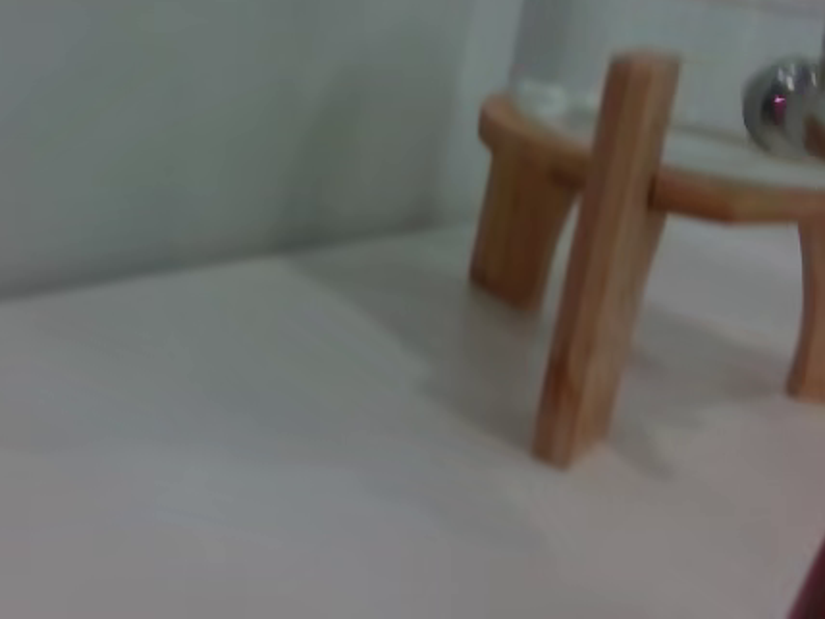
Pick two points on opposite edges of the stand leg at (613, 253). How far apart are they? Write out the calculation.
Physical span ≈ 14.1 cm
Opposite edges: (570, 464), (655, 54)
Span in the image = √((655 - 570)² + (464 - 54)²) = 419 px
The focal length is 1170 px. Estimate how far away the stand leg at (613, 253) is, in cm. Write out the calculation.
Depth = focal length × physical span / span in the image = 1170 × 14.1 / 419 = 39.4 cm
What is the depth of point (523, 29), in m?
0.459
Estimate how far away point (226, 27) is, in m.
0.502
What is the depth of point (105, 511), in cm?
34.0
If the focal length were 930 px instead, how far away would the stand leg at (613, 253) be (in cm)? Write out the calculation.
Depth = focal length × physical span / span in the image = 930 × 14.1 / 419 = 31.3 cm
